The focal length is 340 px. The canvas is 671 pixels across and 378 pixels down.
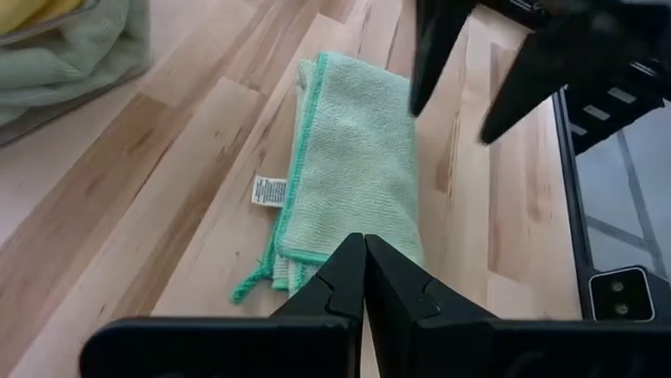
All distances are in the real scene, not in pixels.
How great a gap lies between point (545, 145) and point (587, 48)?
0.26 m

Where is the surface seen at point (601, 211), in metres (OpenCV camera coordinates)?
(1.461, 0.108, 1.863)

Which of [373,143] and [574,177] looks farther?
[574,177]

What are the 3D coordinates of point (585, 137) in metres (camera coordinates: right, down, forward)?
(0.479, -0.106, 0.650)

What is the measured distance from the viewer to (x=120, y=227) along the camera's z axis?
0.21 m

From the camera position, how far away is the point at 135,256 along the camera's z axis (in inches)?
8.12

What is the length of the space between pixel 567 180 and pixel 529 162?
0.05m

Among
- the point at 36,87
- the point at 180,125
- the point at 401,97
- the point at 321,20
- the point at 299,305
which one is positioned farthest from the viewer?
the point at 321,20

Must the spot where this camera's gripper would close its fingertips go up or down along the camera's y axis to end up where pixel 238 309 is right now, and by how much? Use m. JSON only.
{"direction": "down", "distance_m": 0.054}

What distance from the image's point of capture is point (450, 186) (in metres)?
0.32

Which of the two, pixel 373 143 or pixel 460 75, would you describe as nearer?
pixel 373 143

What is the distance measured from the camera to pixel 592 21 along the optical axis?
15.7 centimetres

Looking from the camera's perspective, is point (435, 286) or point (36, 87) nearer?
point (435, 286)

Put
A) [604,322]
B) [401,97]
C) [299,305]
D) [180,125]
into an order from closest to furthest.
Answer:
[604,322]
[299,305]
[180,125]
[401,97]

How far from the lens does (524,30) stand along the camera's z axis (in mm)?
522

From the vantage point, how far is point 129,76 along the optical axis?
25.6 cm

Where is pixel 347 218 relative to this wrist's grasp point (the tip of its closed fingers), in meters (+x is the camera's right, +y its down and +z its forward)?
(-0.003, 0.001, 0.146)

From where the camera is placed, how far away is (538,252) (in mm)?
311

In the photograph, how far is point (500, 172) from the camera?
0.35 meters

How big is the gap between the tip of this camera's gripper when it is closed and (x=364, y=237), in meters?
0.01

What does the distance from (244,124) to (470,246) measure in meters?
0.21

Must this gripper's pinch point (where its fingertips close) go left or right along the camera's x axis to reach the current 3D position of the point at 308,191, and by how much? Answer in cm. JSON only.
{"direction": "left", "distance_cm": 3.2}

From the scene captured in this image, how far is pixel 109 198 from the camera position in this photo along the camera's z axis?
0.22 metres

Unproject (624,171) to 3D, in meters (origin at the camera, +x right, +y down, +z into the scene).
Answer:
(1.809, -0.129, 2.120)

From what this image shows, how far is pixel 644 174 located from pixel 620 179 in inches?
10.78

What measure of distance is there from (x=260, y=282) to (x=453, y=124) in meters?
0.26

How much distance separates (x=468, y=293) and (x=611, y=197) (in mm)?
2256
